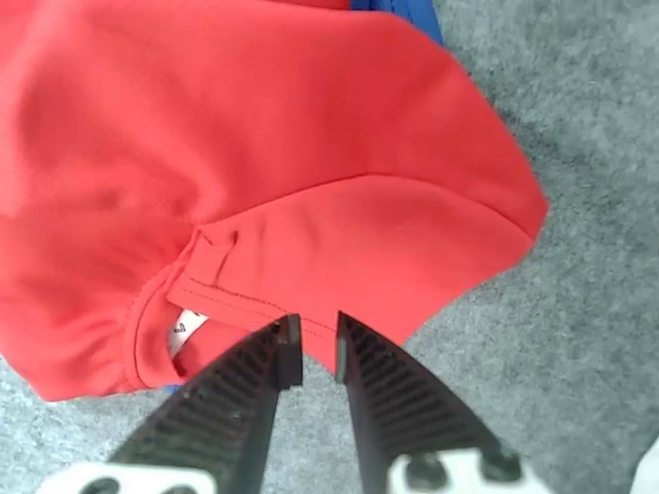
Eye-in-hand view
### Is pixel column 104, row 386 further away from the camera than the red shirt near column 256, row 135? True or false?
true

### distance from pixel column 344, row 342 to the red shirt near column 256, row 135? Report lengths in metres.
0.057 m

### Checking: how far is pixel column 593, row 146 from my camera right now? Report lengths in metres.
0.182 m

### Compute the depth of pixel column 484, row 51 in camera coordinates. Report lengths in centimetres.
17.1 cm

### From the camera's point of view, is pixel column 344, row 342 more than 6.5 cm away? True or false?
true

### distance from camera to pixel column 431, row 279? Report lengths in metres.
0.185 m

